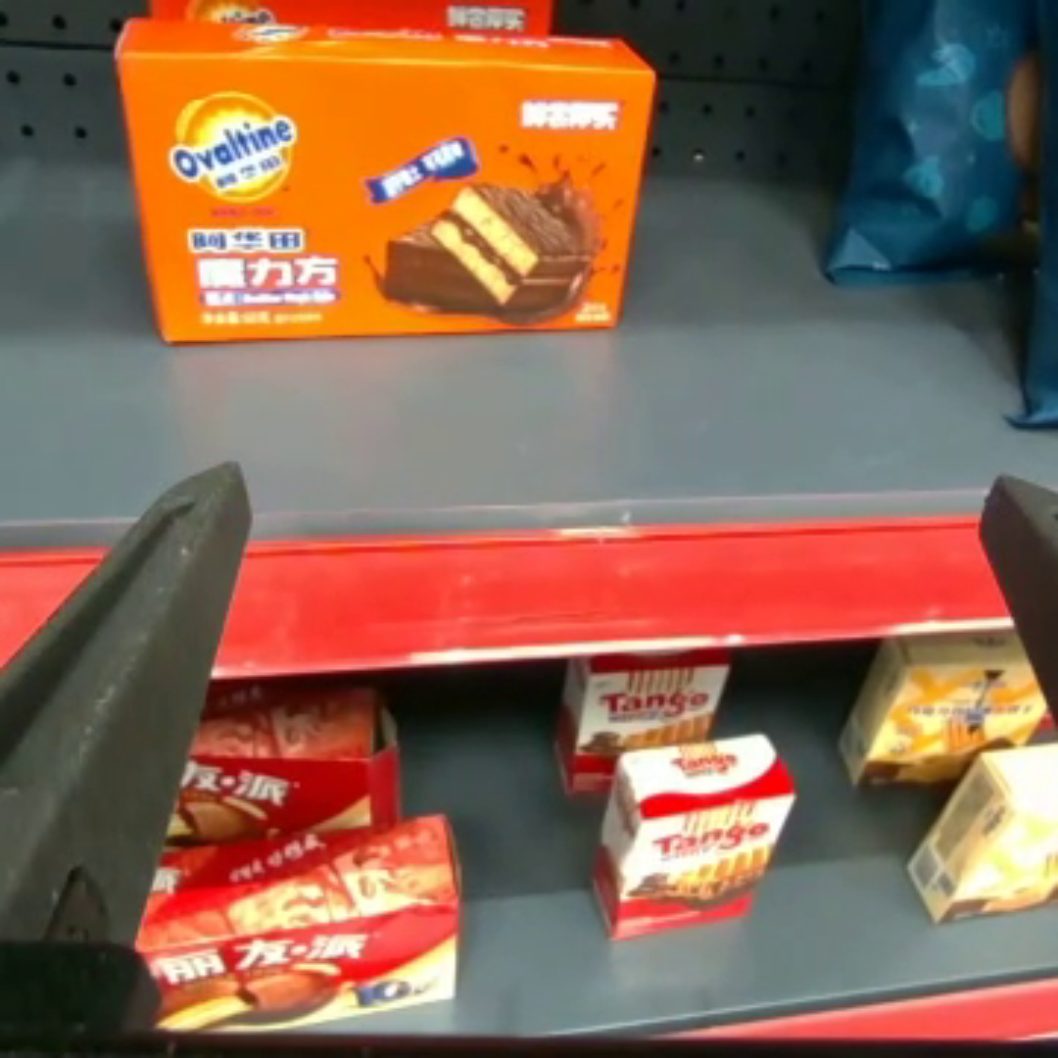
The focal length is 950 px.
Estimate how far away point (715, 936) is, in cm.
60.5
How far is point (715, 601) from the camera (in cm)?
32.1
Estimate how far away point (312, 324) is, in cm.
35.0
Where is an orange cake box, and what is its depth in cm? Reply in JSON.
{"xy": [392, 174], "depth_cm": 32.2}
